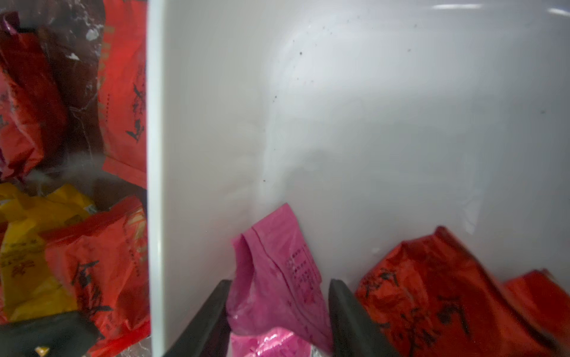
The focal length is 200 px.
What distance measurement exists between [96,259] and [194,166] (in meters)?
0.110

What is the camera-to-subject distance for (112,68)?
0.425 ft

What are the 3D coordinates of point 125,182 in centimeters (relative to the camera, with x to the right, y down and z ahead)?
(-12.3, 0.5, 16.0)

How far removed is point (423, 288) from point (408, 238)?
2.7cm

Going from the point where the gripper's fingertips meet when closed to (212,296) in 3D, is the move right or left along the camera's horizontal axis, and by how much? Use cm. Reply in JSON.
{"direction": "left", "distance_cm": 2.8}

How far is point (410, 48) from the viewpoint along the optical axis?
3.51 inches

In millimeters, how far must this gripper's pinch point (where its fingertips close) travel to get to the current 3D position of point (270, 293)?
25

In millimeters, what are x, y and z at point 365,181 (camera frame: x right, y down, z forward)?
(44, 3, 104)

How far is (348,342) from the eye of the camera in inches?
2.78

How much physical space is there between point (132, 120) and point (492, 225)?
204mm

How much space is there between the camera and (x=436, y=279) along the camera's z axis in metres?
0.075

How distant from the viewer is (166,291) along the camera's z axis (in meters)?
0.074

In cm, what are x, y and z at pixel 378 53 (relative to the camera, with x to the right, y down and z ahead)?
(4.6, -5.3, 9.3)

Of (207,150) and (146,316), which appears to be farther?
(146,316)

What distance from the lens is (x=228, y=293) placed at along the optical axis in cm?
8.3

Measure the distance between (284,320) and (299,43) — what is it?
11.6cm

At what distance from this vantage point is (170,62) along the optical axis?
5.7 cm

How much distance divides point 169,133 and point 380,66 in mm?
94

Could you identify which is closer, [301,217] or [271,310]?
[271,310]

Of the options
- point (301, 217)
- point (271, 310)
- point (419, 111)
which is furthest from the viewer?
point (301, 217)

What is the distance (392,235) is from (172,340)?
11.0cm

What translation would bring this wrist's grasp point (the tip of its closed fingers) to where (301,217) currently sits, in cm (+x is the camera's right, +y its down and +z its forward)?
(1.2, -2.8, 2.2)

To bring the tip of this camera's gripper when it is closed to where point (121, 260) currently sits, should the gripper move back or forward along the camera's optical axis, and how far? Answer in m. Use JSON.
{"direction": "forward", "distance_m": 0.033}

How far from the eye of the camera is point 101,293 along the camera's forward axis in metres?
0.121

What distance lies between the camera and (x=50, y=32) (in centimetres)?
15.9

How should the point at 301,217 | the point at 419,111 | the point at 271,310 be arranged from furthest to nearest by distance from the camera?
the point at 301,217, the point at 419,111, the point at 271,310
